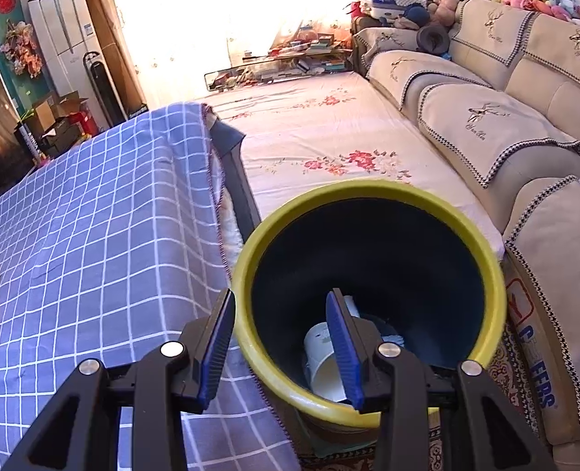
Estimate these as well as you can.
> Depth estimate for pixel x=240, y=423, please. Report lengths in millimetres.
141 mm
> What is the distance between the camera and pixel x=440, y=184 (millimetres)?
937 mm
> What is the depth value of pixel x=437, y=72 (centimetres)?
110.0 cm
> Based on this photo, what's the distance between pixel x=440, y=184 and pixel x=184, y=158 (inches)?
36.8 in
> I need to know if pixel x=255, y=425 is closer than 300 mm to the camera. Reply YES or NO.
YES
